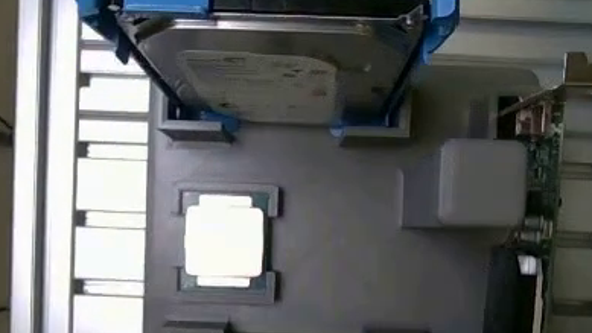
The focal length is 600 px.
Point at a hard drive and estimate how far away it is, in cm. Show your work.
Pixel: (259, 43)
Opposite edges: (99, 33), (433, 50)
Size in pixels = sqrt((433 - 99)^2 + (50 - 33)^2) = 334 px
Actual size: about 11.3 cm
Distance from the camera = focal length * actual size / size in pixels = 600 * 11.3 / 334 = 20.3 cm
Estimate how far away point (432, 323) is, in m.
0.336
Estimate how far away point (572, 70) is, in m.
0.212
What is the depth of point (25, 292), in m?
0.347
